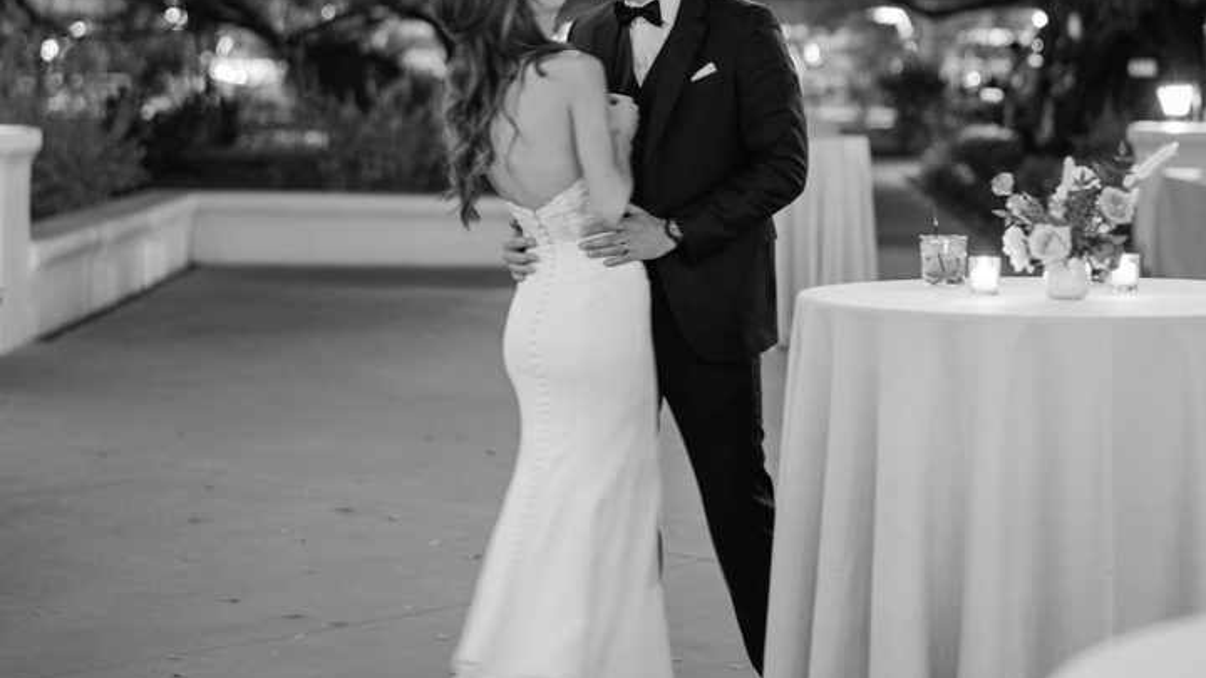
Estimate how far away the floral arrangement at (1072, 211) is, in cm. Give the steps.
Edge pixels: (990, 184), (1171, 162)
True span ≈ 36.8 cm
Span in pixels = √((1171 − 990)² + (184 − 162)²) = 182 px
Focal length ≈ 2240 px
Depth = focal length × true span / span in pixels = 2240 × 36.8 / 182 = 452.9 cm
